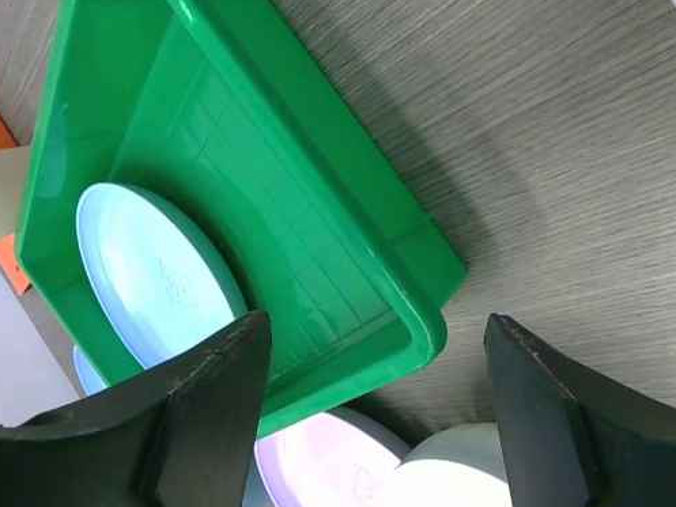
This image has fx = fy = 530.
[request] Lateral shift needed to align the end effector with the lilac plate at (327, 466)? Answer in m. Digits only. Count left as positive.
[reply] 0.044
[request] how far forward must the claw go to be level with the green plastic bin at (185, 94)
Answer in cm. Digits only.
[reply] 20.8
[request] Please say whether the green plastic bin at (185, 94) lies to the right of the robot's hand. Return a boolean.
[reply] false
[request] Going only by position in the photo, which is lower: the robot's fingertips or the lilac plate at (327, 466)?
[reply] the lilac plate at (327, 466)
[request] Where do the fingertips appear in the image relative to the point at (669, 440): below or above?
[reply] above
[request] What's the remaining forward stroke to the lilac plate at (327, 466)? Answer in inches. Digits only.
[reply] 2.3
